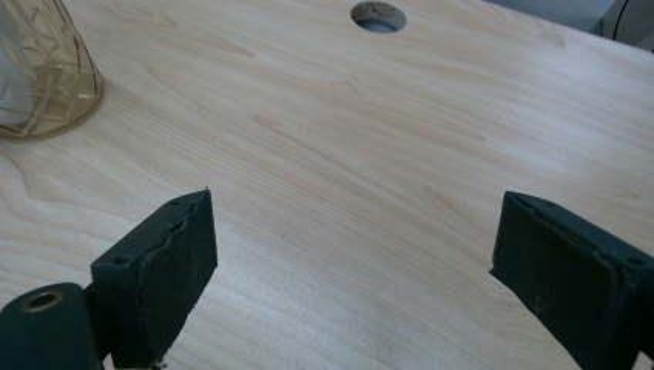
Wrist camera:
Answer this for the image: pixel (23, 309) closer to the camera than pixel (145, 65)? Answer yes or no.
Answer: Yes
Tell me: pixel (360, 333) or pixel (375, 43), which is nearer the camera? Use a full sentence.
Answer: Out of pixel (360, 333) and pixel (375, 43), closest to the camera is pixel (360, 333).
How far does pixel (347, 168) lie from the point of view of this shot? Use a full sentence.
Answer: The distance between the lens and pixel (347, 168) is 20.2 cm.
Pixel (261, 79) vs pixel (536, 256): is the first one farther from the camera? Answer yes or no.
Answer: Yes
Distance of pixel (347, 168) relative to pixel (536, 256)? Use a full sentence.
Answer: In the real scene, pixel (536, 256) and pixel (347, 168) are separated by 13.1 cm, point to point.
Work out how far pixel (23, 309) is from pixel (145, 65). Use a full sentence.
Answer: The 3D distance between pixel (23, 309) and pixel (145, 65) comes to 22.4 cm.
